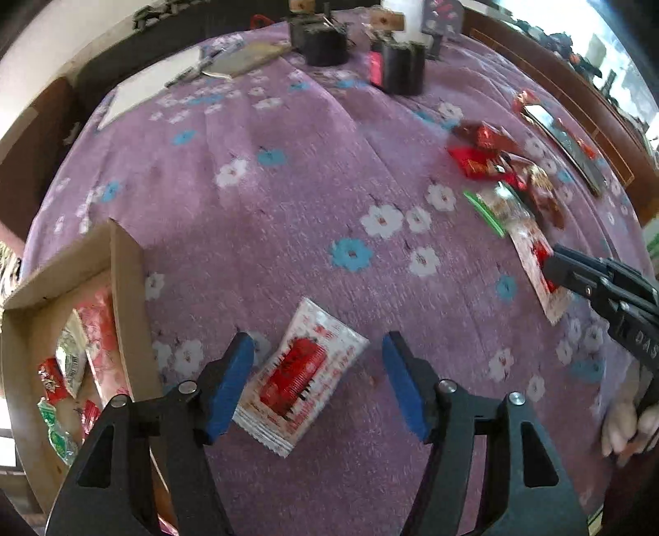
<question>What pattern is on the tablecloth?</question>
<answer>It has white and blue flowers on a purple background.</answer>
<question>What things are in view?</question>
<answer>Wrapped snacks, an open box, a phone, gripper jaws and a covered table</answer>
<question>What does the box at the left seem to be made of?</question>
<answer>Brown cardboard</answer>
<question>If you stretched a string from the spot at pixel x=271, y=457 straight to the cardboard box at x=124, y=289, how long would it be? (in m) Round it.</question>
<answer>The Euclidean distance from the spot at pixel x=271, y=457 to the cardboard box at x=124, y=289 measures 0.12 m.</answer>
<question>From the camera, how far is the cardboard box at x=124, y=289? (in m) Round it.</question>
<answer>The camera is separated from the cardboard box at x=124, y=289 by 0.11 m.</answer>
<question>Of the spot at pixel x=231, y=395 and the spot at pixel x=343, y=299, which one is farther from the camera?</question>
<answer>Between the spot at pixel x=343, y=299 and the spot at pixel x=231, y=395, the object deeper in the scene is the spot at pixel x=343, y=299.</answer>
